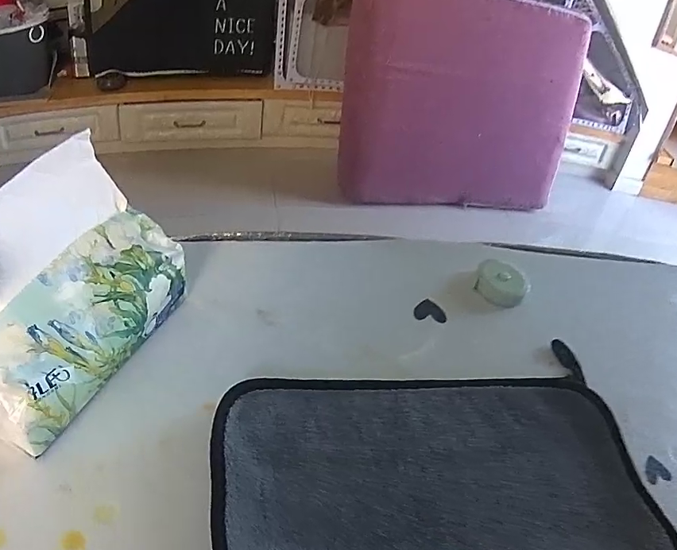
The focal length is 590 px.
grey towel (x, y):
426,505
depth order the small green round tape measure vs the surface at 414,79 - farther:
surface at 414,79
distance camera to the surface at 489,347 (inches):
18.1
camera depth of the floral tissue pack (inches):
12.9
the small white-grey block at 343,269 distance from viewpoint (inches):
not in frame
